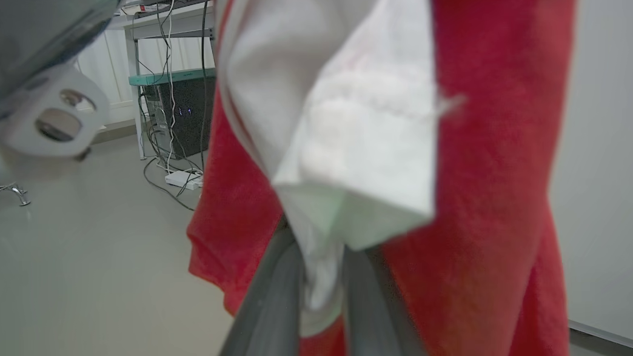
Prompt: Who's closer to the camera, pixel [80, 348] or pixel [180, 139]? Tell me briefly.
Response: Of pixel [80, 348] and pixel [180, 139], the lower depth value goes to pixel [80, 348].

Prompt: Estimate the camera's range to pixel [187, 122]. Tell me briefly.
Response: The camera sees pixel [187, 122] at a depth of 1.9 m.

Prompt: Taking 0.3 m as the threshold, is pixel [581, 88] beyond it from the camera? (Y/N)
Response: Y

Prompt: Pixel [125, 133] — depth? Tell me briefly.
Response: The distance from the camera to pixel [125, 133] is 2.5 m.

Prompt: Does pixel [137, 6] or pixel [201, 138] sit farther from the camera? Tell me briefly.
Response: Between pixel [137, 6] and pixel [201, 138], the object deeper in the scene is pixel [201, 138].

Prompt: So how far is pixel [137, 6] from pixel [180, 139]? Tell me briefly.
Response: The actual distance between pixel [137, 6] and pixel [180, 139] is close to 0.8 m.

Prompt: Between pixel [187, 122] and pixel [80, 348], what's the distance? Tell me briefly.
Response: A straight line from pixel [187, 122] to pixel [80, 348] would be 1.4 m long.

